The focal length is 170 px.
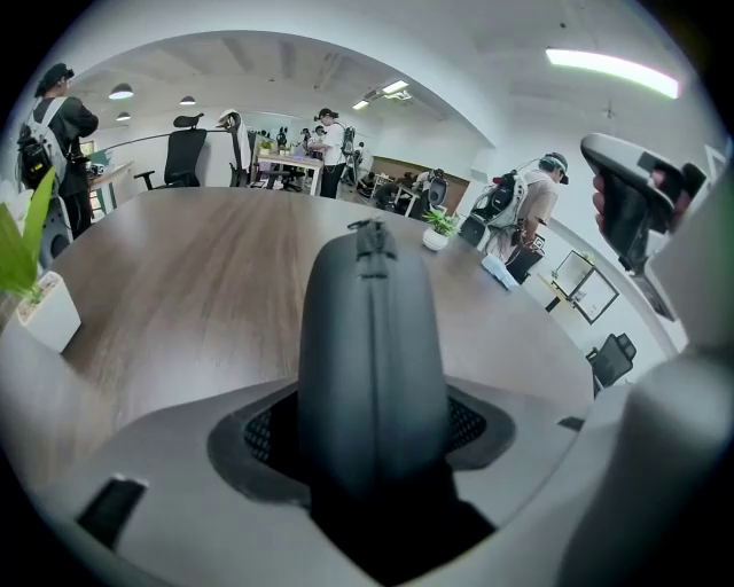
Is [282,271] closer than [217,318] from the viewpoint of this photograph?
No

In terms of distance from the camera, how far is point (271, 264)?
0.639 ft

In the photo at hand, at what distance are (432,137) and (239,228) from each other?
17.371 feet

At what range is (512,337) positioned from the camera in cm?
24.1

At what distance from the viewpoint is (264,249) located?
0.694 ft

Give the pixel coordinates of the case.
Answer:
(369,344)

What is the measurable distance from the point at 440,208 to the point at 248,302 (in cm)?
392.9

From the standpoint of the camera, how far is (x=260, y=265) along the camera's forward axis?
187 mm

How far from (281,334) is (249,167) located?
221.7cm

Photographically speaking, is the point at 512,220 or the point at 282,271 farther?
the point at 512,220

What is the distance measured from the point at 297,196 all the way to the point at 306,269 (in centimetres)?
35.0

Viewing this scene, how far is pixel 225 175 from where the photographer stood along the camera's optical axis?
4.412 feet

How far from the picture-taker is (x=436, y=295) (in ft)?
0.859

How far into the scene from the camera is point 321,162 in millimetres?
1996

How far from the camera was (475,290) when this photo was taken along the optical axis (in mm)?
327

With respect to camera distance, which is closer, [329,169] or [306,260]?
[306,260]

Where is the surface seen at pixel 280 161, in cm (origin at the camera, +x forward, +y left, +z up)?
(160.1, 97.7, 151.6)

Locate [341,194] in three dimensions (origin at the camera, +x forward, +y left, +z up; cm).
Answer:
(425.2, 64.1, 262.1)
